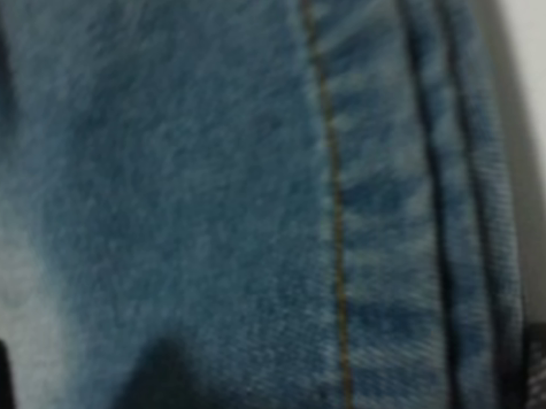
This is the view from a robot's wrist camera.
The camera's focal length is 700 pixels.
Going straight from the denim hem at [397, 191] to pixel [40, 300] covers 7.9 cm.
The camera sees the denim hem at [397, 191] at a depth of 11.4 cm.
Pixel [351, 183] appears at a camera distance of 11.6 cm.
